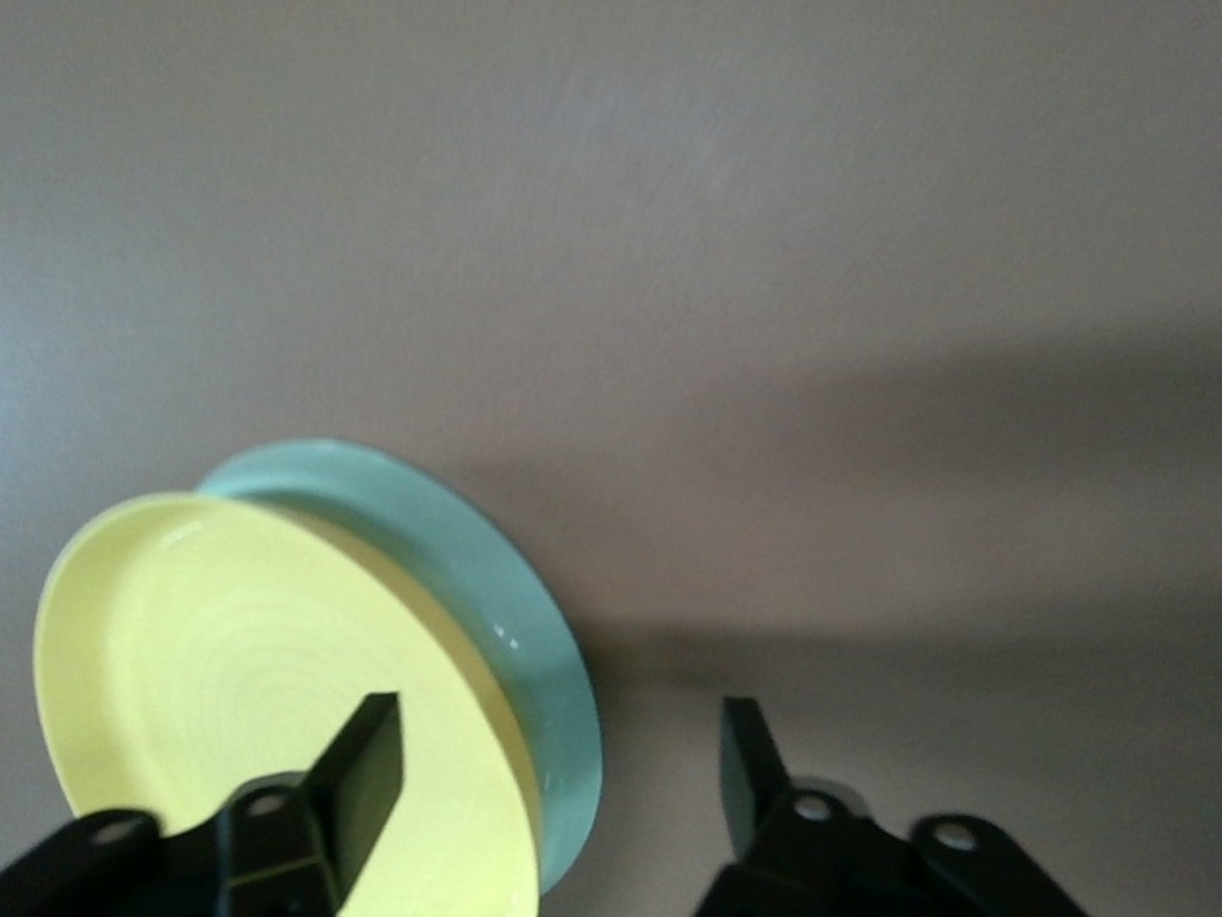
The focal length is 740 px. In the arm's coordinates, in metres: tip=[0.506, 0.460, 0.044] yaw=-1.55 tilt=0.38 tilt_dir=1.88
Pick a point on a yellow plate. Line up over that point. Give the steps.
Yellow plate: pixel (214, 635)
Going straight down, the gripper lands at: (640, 632)
Gap right in the image ≈ -0.153 m
Gap up in the image ≈ -0.020 m
Image right, in the arm's axes = (cos(yaw), sin(yaw)) = (cos(-1.55), sin(-1.55)) = (0.021, -1.000)
Image up, in the arm's axes = (-sin(yaw), cos(yaw)) = (1.000, 0.021)
Move = gap right × image right + gap up × image up = -0.153 × (0.021, -1.000) + (-0.020) × (1.000, 0.021) = (-0.023, 0.153) m
New position = tip + move = (0.506, 0.460) + (-0.023, 0.153) = (0.483, 0.613) m
Distance to move = √((-0.023)² + 0.153²) = 0.155 m
Lined up before moving (within 0.02 m)? 0.155 ≥ 0.02, so no
